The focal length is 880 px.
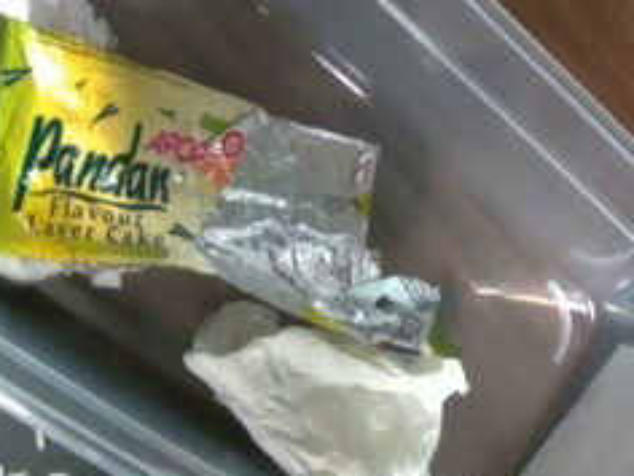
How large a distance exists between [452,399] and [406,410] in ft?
0.173

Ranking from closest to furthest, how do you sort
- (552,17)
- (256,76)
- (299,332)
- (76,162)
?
(76,162), (299,332), (256,76), (552,17)

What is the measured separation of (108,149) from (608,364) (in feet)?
0.632

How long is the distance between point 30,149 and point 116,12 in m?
0.070

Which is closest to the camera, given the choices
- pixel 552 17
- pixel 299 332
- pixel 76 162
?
pixel 76 162

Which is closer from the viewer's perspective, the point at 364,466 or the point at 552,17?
the point at 364,466

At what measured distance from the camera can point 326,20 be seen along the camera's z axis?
28.8 centimetres

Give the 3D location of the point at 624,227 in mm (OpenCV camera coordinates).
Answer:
(90, -3, 249)

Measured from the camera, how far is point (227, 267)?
25.1cm

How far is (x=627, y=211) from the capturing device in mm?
241

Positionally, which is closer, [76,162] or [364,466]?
[76,162]

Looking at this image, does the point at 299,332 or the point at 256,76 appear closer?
the point at 299,332

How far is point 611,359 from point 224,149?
16.3cm

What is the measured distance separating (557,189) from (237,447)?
5.07 inches

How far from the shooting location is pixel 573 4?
317 mm

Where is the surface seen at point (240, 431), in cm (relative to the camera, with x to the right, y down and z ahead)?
(-2.4, 6.3, 28.0)

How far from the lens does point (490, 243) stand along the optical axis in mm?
313

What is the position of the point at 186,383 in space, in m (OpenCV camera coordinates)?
(-0.041, 0.047, 0.280)

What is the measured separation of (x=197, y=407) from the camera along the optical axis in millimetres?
279

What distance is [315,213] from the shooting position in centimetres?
25.6

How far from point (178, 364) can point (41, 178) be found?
81 millimetres

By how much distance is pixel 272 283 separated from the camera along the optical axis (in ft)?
0.818

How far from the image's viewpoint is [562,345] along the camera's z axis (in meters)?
0.323
